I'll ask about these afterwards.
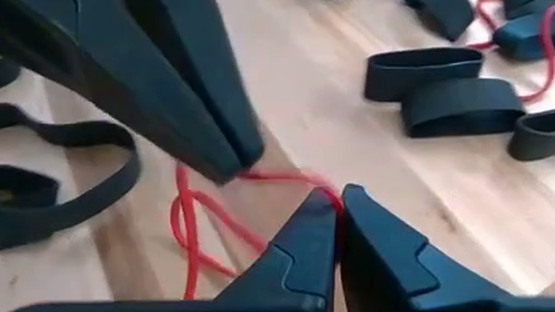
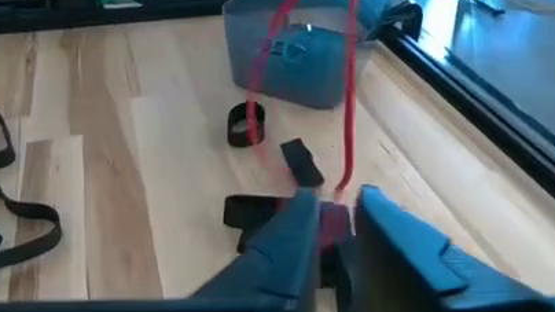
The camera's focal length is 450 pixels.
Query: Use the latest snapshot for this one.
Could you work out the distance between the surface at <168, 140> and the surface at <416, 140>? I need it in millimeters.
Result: 228 millimeters
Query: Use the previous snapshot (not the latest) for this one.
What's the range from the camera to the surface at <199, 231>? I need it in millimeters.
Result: 184 millimeters
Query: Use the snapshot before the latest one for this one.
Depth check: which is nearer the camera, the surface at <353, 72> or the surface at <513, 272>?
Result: the surface at <513, 272>
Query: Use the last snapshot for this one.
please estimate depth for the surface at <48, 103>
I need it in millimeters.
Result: 432 millimeters
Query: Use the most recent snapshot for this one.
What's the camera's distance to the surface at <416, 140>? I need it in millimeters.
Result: 414 millimeters
